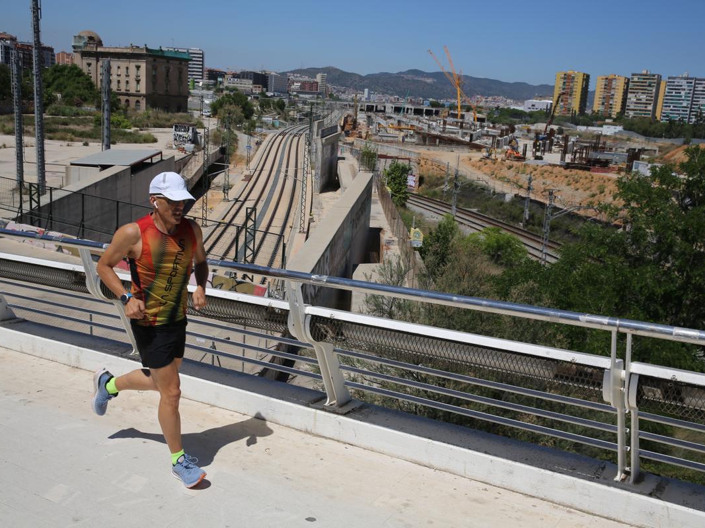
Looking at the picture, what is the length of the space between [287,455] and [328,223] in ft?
49.0

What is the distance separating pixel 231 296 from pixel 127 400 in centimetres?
97

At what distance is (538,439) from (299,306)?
243 centimetres

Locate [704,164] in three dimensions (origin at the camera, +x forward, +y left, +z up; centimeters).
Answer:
(1853, -906, 257)

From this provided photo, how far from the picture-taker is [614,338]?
3.21 m

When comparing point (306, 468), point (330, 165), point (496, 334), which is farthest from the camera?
point (330, 165)

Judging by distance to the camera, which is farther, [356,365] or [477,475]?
[356,365]

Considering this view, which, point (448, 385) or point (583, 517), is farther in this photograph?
point (448, 385)

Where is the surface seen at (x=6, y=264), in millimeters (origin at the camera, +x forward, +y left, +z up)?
(5405, 2610, -7)

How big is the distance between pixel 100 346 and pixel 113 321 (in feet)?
26.7

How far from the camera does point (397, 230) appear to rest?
31.7 meters

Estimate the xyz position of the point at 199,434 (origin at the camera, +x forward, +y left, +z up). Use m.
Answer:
(4.23, 0.90, -1.01)

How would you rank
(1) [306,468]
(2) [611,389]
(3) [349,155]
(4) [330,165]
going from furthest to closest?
(3) [349,155]
(4) [330,165]
(1) [306,468]
(2) [611,389]

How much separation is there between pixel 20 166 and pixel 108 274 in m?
24.4

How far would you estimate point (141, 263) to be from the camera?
3.54 metres

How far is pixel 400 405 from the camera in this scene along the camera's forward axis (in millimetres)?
5607

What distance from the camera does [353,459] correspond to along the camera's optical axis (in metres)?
3.97

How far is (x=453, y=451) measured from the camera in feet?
12.5

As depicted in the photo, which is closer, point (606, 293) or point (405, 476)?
point (405, 476)

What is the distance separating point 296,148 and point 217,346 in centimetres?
6518

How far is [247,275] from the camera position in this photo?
18362mm

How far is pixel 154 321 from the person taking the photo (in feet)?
11.7

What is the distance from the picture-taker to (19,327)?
18.9 ft
